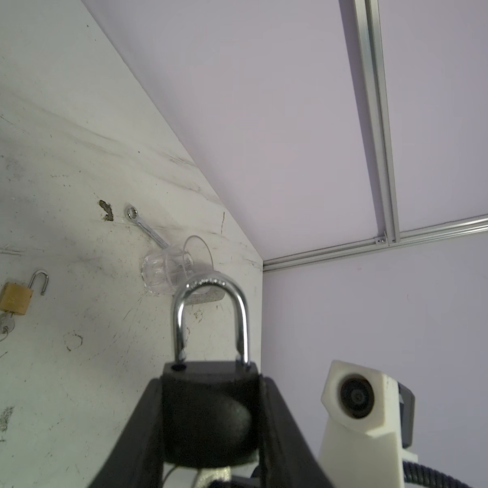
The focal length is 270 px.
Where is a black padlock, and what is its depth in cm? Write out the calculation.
Location: (210, 390)
Endpoints: (163, 370), (256, 368)
Apparent size = √((256 - 163)² + (370 - 368)²) = 93 px
Actual size ≈ 3.1 cm
Distance from the camera = focal length · actual size / apparent size = 270 · 3.1 / 93 = 9.0 cm
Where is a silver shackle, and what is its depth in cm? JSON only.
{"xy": [212, 278], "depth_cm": 9.7}
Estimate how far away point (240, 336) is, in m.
0.099
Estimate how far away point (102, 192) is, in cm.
39.8
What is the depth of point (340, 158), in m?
0.629
